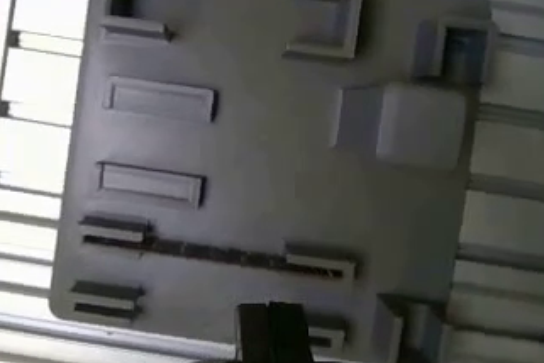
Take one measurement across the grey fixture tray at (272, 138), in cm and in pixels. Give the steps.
True size: about 21.6 cm
Edges: (74, 129), (464, 186)
Size in pixels = sqrt((464 - 74)^2 + (186 - 129)^2) = 394 px
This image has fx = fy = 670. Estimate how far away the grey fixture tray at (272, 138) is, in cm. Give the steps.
Distance = focal length * true size / size in pixels = 670 * 21.6 / 394 = 36.7 cm
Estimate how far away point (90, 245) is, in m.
0.352
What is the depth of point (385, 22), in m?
0.362
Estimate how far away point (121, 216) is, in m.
0.364
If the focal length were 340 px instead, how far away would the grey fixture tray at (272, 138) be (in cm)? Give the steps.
Distance = focal length * true size / size in pixels = 340 * 21.6 / 394 = 18.6 cm
